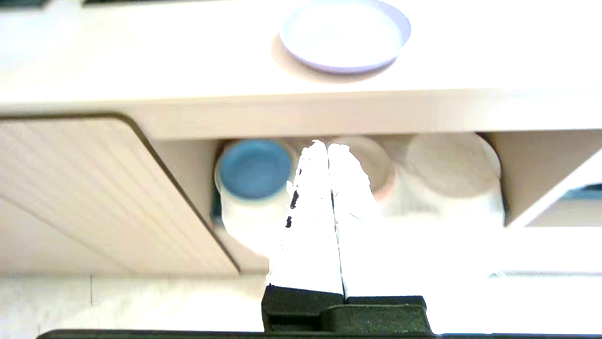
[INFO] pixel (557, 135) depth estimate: 24.3 inches
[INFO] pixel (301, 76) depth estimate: 17.3 inches
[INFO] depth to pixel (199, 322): 43.2 inches
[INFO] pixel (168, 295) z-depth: 45.3 inches
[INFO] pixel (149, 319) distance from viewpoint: 43.8 inches
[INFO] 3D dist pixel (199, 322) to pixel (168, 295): 6.4 inches
